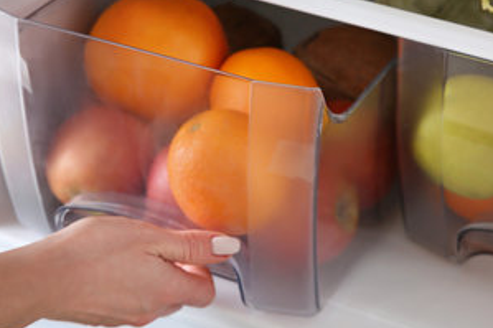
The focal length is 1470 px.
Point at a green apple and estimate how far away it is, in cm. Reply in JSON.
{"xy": [475, 134], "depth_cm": 94.4}
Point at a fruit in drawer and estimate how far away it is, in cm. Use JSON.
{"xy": [157, 37], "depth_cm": 98.3}
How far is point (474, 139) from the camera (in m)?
0.94
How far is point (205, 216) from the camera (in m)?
0.95
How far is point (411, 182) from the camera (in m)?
1.00
